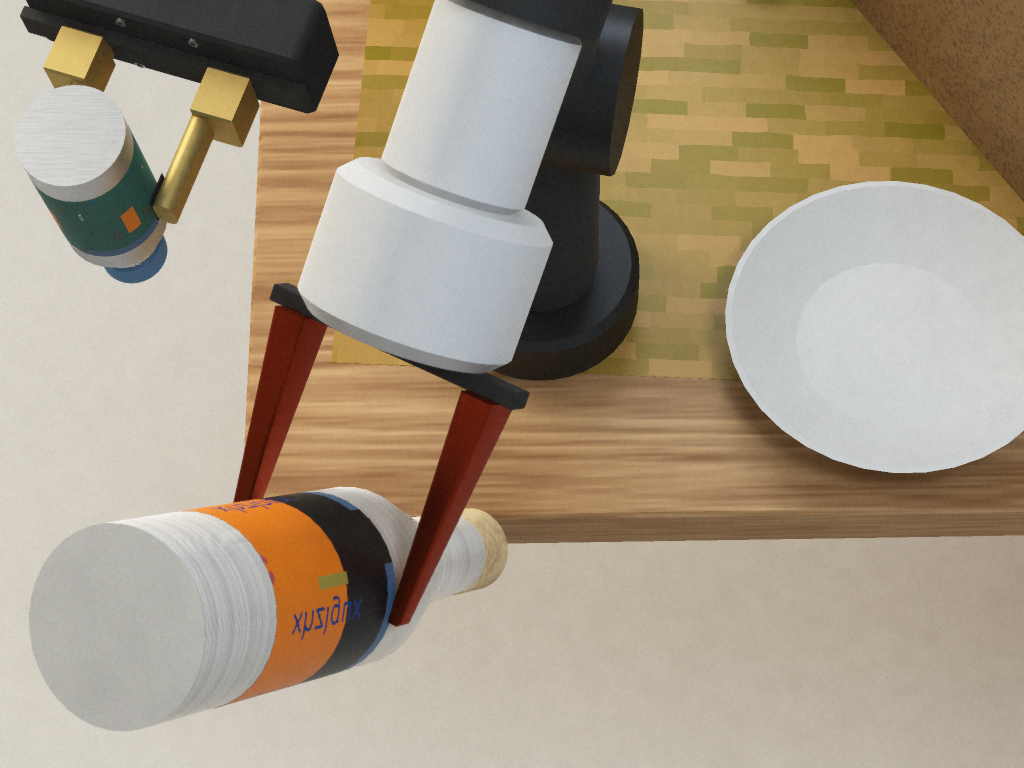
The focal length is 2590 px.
Q1. I'd like to know how much farther the plate at (x=884, y=326) is than the bottle at (x=93, y=180) from where the camera is.
[a] 7 cm [b] 13 cm [c] 4 cm [d] 24 cm
A1. d

Q2. Say which is more distant from the camera: the point at (x=155, y=166) or the point at (x=470, y=18).
[a] the point at (x=470, y=18) [b] the point at (x=155, y=166)
A2. b

Q3. Please compare the point at (x=124, y=427) and the point at (x=965, y=344) and say which is nearer to the camera.
[a] the point at (x=124, y=427) [b] the point at (x=965, y=344)
A3. b

